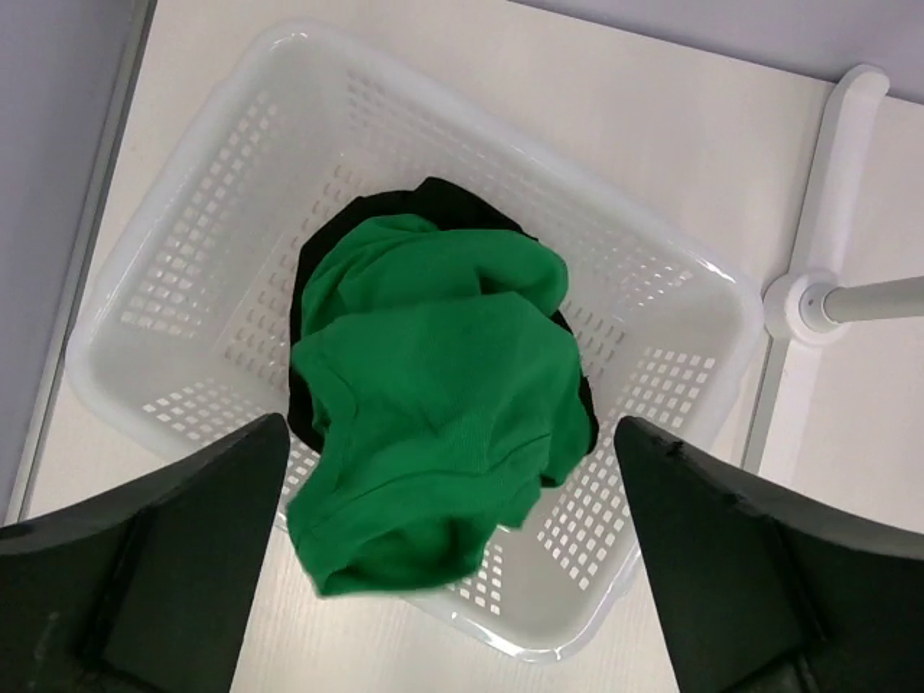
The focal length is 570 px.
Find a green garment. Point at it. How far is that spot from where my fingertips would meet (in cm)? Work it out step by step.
Where the fingertips would meet: pixel (456, 424), depth ≈ 14.9 cm
Green garment: pixel (433, 361), depth ≈ 32.2 cm
Forward = object depth - fingertip depth = 32.2 - 14.9 = 17.3 cm
Right of the fingertips ≈ -1.5 cm
Down from the fingertips ≈ -1.4 cm
Total distance = sqrt(forward^2 + right^2 + down^2) = sqrt(17.3^2 + (-1.5)^2 + (-1.4)^2) = 17.4 cm
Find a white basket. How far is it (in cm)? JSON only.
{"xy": [173, 275], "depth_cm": 35.0}
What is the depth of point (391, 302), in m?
0.336
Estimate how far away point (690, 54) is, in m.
0.441
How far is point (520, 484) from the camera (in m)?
0.335
